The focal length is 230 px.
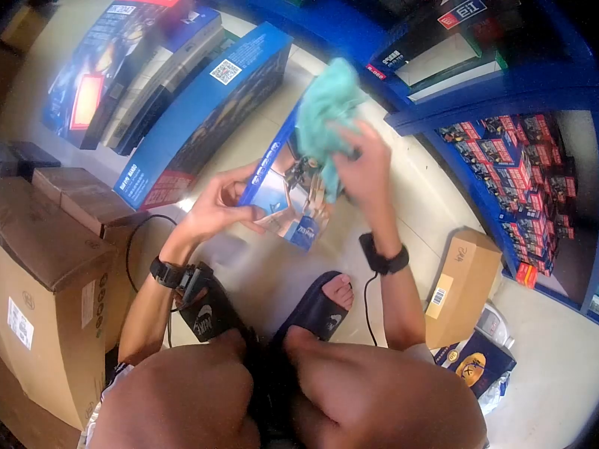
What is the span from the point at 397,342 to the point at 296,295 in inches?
10.36

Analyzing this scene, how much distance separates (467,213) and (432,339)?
42.3 cm

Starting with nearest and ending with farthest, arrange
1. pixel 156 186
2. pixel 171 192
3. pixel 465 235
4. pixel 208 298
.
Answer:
pixel 156 186
pixel 171 192
pixel 208 298
pixel 465 235

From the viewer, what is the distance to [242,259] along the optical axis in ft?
1.647

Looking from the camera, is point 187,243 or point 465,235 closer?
point 187,243

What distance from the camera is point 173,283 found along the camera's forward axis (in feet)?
0.995

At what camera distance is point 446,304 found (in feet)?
1.845

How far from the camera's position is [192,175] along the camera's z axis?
16.56 inches

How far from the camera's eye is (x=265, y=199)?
0.321 metres

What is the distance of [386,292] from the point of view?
14.30 inches

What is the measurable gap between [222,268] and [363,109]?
49.1 cm

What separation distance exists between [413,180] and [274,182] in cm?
41.0

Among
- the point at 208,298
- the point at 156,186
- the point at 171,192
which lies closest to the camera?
the point at 156,186

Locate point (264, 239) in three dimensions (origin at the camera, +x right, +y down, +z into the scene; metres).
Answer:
(-0.077, 0.033, 0.500)

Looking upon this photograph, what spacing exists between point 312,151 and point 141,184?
25.7cm

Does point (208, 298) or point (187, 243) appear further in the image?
point (208, 298)

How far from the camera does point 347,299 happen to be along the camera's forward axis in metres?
0.522

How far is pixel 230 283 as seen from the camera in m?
0.507

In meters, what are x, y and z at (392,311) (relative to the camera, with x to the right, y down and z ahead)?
(0.161, 0.147, 0.351)

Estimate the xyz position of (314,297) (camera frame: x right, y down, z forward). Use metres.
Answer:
(0.035, 0.170, 0.517)

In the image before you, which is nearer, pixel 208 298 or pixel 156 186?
pixel 156 186

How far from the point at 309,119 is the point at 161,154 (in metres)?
0.214

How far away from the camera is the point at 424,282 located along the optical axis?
2.008ft
